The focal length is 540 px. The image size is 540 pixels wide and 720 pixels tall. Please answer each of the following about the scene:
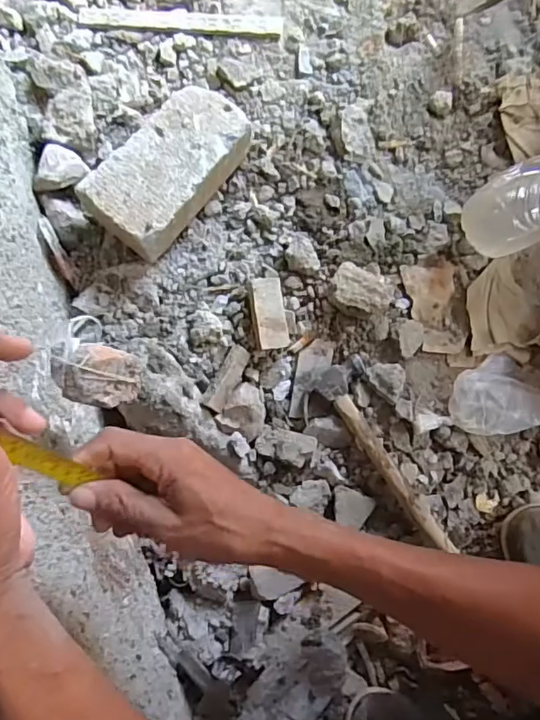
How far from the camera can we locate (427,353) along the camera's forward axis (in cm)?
67.4

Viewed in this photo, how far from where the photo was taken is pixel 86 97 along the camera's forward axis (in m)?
0.71

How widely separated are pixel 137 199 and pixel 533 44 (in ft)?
1.90

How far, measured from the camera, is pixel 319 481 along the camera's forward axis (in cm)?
66.6

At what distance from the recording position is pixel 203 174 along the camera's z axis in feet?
2.07

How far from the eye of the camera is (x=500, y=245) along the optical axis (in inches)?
25.16

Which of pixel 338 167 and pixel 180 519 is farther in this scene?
pixel 338 167

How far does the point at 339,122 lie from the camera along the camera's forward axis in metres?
0.70

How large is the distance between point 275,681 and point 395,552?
1.310 feet

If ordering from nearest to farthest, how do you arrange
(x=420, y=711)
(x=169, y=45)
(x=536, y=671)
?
(x=536, y=671)
(x=420, y=711)
(x=169, y=45)

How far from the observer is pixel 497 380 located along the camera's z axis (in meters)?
0.66

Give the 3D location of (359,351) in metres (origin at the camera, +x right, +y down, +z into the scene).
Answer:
(0.113, -0.010, 0.683)

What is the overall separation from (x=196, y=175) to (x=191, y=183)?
0.039 feet

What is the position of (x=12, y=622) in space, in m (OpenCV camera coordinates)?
(-0.127, 0.130, 0.264)

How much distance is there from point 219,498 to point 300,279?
407mm

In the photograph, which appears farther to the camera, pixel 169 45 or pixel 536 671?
pixel 169 45

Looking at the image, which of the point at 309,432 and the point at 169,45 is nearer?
the point at 309,432

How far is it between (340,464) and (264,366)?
0.506ft

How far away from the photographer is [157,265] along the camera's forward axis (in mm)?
681

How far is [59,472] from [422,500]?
472 millimetres

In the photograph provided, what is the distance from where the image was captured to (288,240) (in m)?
0.69

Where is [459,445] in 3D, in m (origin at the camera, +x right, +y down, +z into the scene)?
(0.234, 0.106, 0.660)

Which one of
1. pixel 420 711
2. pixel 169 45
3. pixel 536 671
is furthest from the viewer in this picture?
pixel 169 45
